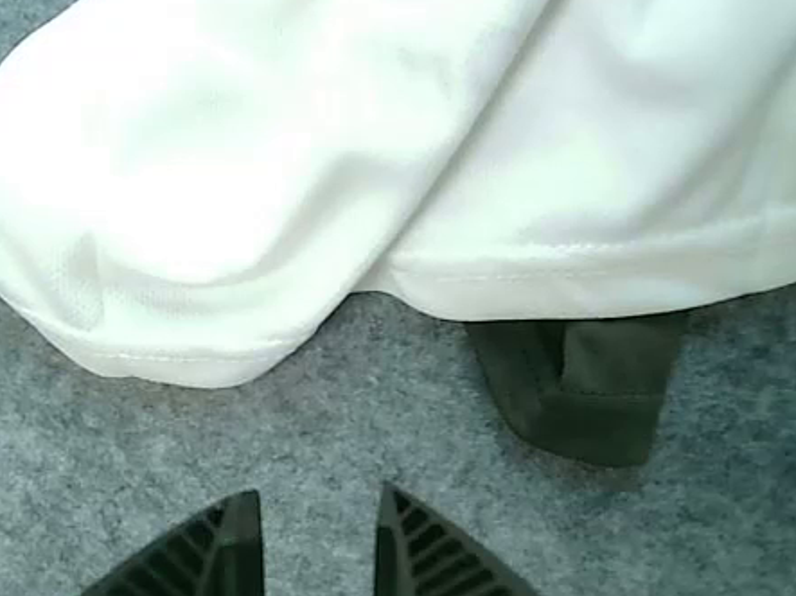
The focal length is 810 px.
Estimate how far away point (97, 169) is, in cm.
17.6
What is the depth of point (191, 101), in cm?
17.1
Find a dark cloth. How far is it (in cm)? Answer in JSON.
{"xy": [579, 388], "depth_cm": 18.6}
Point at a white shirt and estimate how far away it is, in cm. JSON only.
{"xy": [419, 106], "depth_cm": 15.5}
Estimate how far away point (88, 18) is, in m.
0.177
